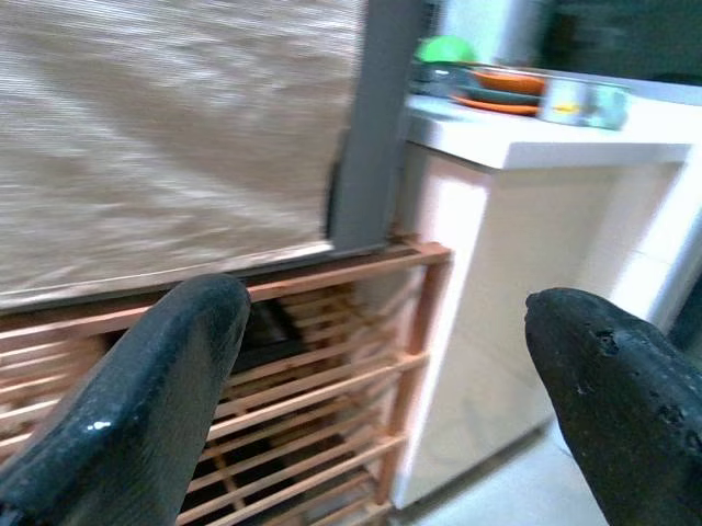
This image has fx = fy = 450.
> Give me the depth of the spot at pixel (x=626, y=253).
Looking through the camera, the spot at pixel (x=626, y=253) is about 33.2 inches away.
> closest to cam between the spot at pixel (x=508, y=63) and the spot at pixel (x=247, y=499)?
Looking at the spot at pixel (x=508, y=63) and the spot at pixel (x=247, y=499), what sits nearer the lens is the spot at pixel (x=247, y=499).
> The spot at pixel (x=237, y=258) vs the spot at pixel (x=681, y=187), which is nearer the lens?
Of the spot at pixel (x=237, y=258) and the spot at pixel (x=681, y=187), the lower depth value goes to the spot at pixel (x=237, y=258).
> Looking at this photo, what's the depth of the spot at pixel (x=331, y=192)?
In camera coordinates, the spot at pixel (x=331, y=192) has a depth of 18.5 inches.
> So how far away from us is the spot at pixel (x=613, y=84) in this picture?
Seen from the camera, the spot at pixel (x=613, y=84) lies at a depth of 31.6 inches.
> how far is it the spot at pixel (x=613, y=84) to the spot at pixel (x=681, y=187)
Straight-line distance, the spot at pixel (x=613, y=84) to the spot at pixel (x=681, y=187): 9.1 inches.
